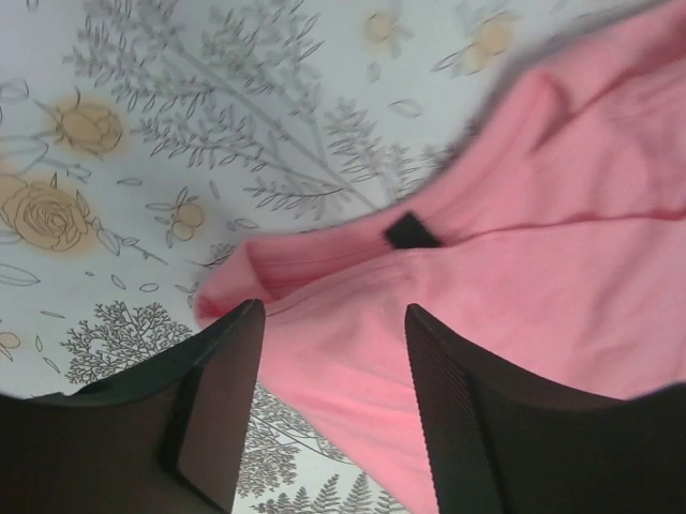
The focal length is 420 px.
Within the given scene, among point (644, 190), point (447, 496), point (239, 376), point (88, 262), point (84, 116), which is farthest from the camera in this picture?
point (644, 190)

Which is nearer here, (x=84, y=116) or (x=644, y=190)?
(x=84, y=116)

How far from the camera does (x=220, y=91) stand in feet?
0.479

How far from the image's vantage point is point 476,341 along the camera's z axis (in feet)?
0.682

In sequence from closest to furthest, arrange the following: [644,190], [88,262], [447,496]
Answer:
1. [447,496]
2. [88,262]
3. [644,190]

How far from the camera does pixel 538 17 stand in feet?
0.490

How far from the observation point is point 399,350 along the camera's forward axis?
195 mm

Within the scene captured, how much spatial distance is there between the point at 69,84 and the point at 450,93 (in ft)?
0.438

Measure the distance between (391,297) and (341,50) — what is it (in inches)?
3.90

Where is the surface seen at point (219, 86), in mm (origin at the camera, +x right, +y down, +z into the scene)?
(-40, -61, 145)

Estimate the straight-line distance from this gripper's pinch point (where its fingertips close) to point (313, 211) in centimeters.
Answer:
4.4

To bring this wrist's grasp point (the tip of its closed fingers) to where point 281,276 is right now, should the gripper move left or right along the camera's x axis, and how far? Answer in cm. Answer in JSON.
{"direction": "left", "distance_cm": 2.1}

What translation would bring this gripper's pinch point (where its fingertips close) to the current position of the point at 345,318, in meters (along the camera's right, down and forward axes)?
(0.006, 0.007, 0.032)

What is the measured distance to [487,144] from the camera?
6.52 inches

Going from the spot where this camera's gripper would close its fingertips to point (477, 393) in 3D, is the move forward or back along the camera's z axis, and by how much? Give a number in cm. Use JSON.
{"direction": "back", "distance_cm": 7.6}

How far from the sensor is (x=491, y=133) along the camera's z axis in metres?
0.163

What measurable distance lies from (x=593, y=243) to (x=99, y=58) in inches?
8.48

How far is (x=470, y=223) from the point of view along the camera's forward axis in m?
0.182

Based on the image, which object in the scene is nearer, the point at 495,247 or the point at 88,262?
the point at 88,262

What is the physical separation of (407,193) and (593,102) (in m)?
0.080

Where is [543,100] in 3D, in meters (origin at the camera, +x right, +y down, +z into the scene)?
(0.080, -0.062, 0.160)

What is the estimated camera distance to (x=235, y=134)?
153 mm

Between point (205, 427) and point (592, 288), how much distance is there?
0.650ft

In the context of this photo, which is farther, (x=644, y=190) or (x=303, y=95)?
(x=644, y=190)

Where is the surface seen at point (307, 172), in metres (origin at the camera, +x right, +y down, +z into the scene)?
(-0.011, -0.034, 0.162)

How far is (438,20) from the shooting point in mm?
146

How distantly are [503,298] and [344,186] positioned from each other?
3.80 inches
